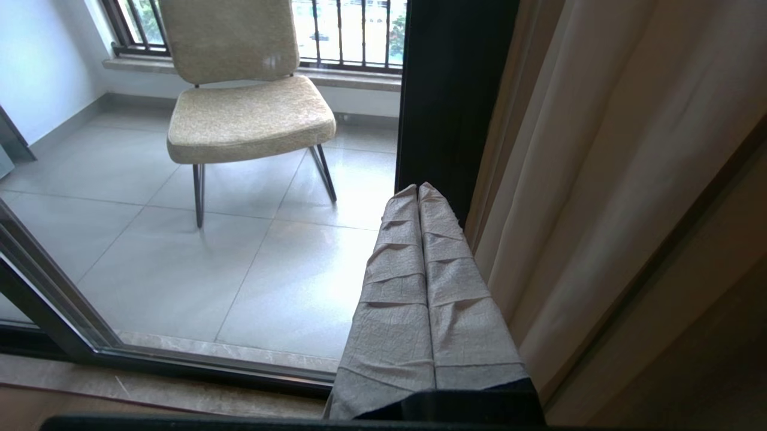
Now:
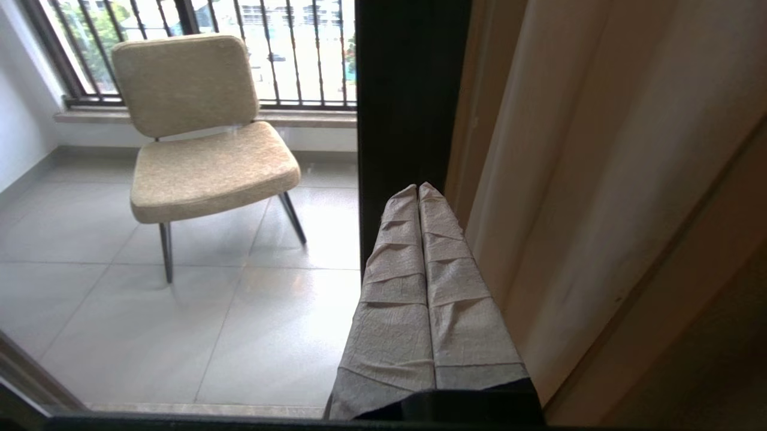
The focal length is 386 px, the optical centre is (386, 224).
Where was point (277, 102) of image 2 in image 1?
[317, 60]
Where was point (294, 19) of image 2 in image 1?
out of view
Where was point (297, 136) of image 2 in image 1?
[335, 96]
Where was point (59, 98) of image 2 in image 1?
[108, 45]
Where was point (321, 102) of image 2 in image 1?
[362, 63]
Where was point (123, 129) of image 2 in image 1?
[166, 79]
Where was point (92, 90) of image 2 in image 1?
[140, 39]
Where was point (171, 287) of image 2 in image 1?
[200, 231]
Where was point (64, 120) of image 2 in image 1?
[112, 66]
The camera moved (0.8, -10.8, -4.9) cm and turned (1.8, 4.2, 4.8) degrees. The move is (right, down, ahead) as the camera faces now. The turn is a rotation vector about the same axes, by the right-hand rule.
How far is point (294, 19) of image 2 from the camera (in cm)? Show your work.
Same point in image 1: out of view, so can't triangulate
Depth ≈ 182.1 cm
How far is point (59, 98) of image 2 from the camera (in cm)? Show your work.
Same point in image 1: (108, 45)
Lens distortion: too large to triangulate
Depth ≈ 201.4 cm
